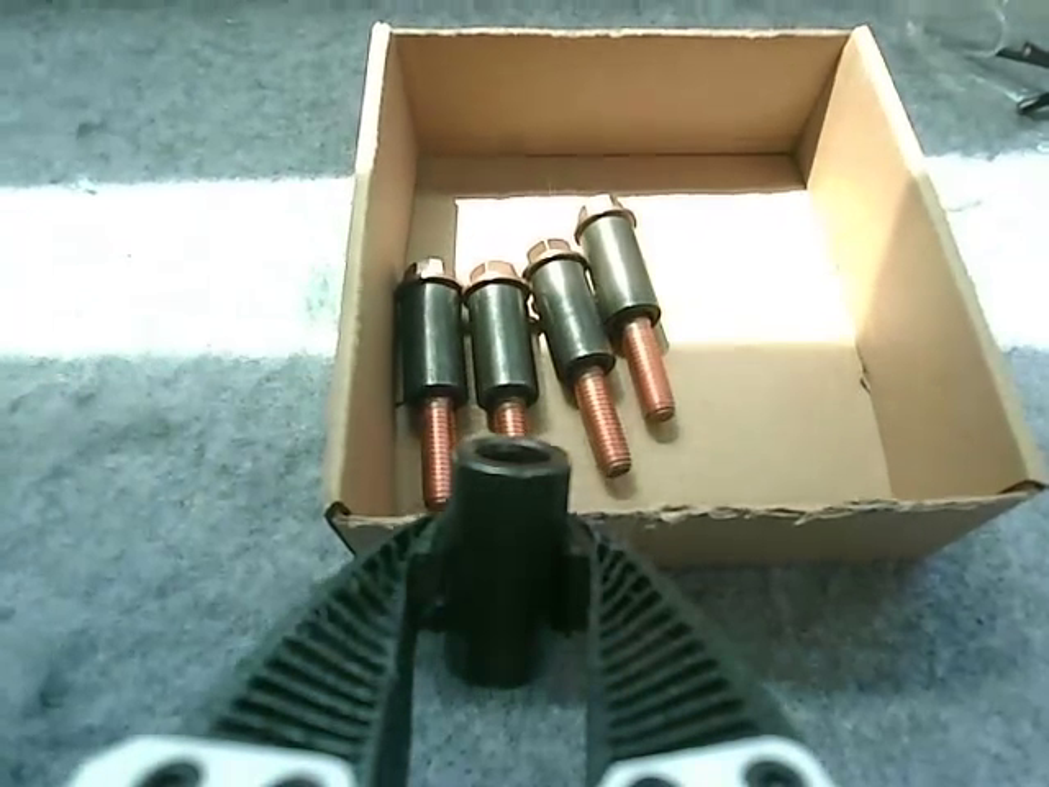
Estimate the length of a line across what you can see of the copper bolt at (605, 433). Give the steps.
Physical span ≈ 3.1 cm
Endpoints: (585, 372), (619, 474)
Span in the image = sqrt((619 - 585)^2 + (474 - 372)^2) = 108 px
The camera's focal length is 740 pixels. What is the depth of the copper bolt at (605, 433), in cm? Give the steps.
Depth = focal length * physical span / span in the image = 740 * 3.1 / 108 = 21.2 cm
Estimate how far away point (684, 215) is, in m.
0.26
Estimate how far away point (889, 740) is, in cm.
17.6
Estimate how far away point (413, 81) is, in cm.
23.6
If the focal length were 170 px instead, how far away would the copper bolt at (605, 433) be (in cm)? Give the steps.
Depth = focal length * physical span / span in the image = 170 * 3.1 / 108 = 4.9 cm
